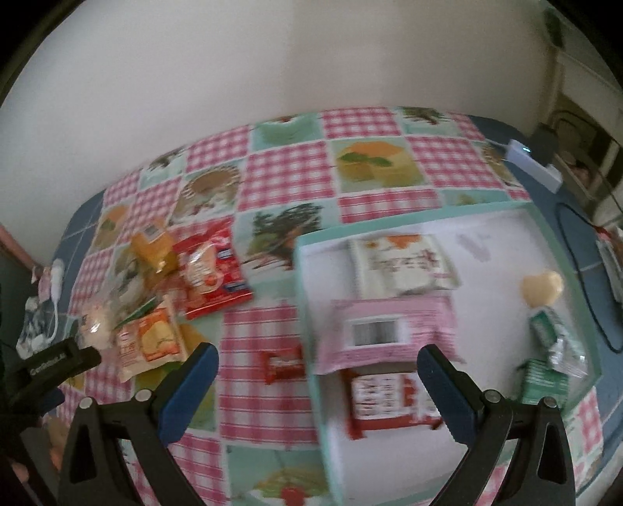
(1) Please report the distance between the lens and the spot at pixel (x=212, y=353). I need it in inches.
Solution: 3.7
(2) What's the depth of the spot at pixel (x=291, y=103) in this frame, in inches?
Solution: 14.0
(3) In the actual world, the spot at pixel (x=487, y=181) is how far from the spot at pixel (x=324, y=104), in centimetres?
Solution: 30.9
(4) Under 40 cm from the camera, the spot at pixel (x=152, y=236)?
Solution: yes
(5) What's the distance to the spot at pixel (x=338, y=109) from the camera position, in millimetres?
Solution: 339
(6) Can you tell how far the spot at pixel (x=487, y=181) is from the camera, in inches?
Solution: 9.9
